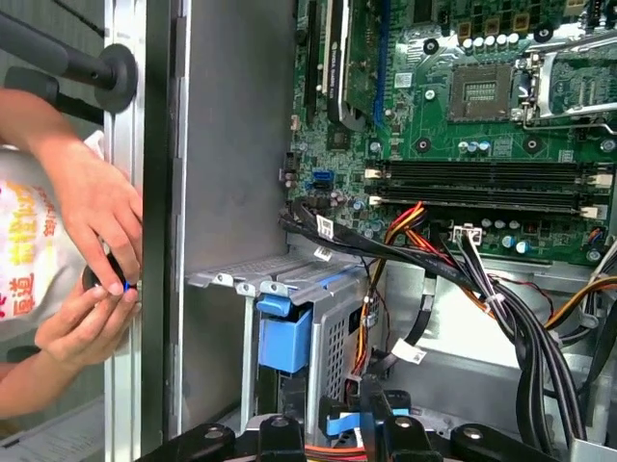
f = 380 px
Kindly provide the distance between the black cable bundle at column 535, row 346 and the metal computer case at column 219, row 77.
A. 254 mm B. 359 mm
A.
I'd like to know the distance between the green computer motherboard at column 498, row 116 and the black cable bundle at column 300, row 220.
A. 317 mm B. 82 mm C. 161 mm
C.
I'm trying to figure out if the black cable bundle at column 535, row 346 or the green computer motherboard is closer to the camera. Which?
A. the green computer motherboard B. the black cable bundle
B.
